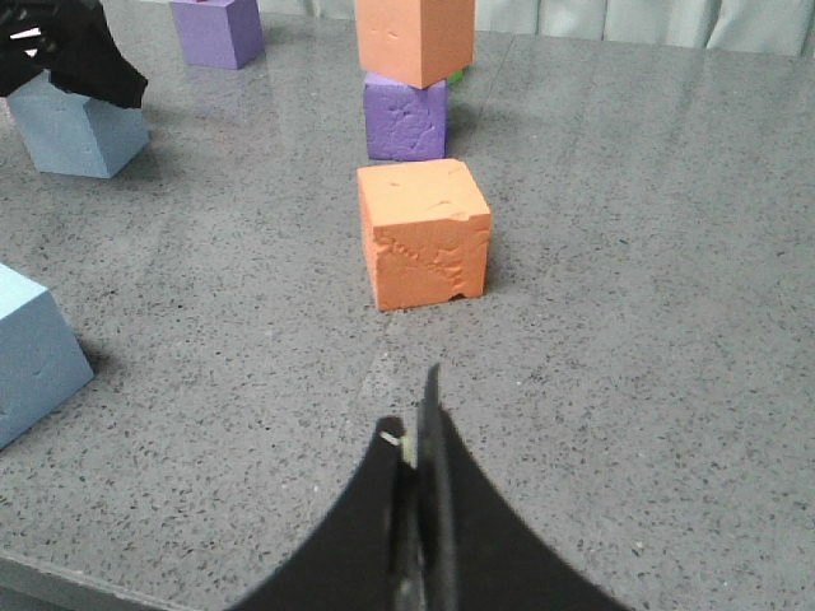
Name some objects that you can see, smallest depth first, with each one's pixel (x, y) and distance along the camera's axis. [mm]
1. orange block: [425, 225], 323 mm
2. orange block: [419, 43], 417 mm
3. purple block: [404, 122], 463 mm
4. purple block: [217, 33], 600 mm

